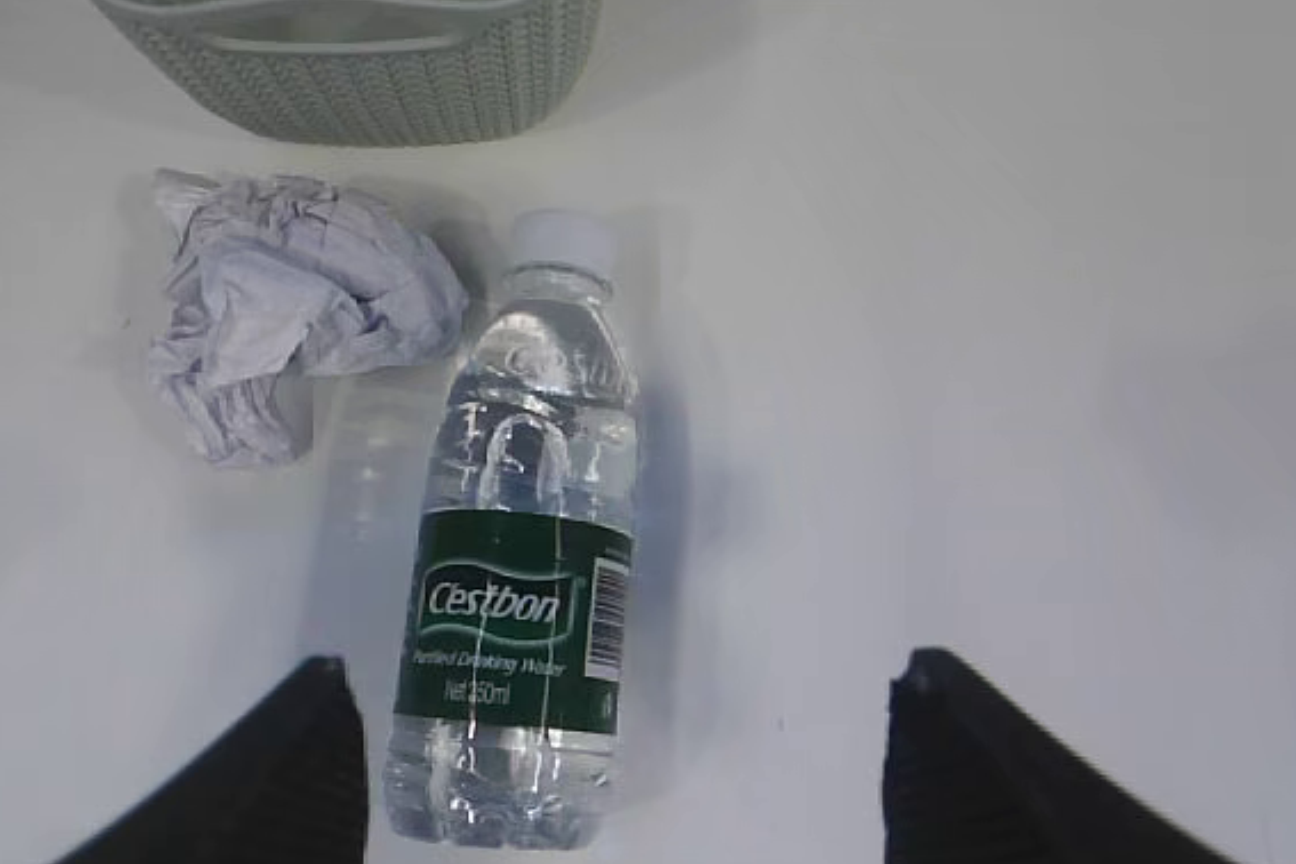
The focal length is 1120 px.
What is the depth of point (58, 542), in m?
0.347
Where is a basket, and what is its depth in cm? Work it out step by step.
Location: (362, 46)
Opposite edges: (138, 45), (590, 45)
Size in the image = 590 − 138 = 452 px
Real size ≈ 12.6 cm
Depth = focal length × real size / size in the image = 1120 × 12.6 / 452 = 31.2 cm
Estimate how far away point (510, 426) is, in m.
0.301
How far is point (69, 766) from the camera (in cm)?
33.1
